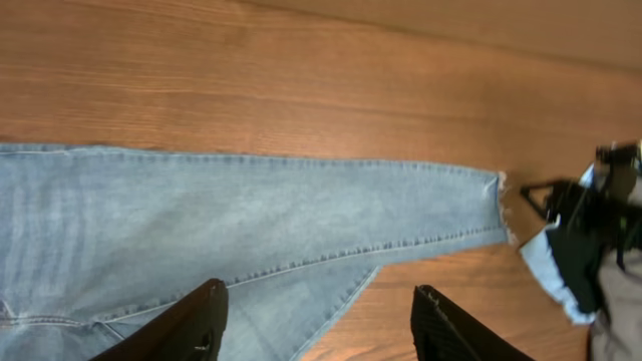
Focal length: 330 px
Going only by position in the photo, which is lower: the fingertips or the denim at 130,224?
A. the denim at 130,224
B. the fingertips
B
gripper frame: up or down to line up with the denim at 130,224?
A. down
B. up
A
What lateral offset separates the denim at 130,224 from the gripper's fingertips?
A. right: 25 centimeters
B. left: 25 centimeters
B
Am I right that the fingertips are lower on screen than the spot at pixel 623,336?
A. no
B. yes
A
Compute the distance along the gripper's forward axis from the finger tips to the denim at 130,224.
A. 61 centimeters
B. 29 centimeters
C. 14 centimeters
B
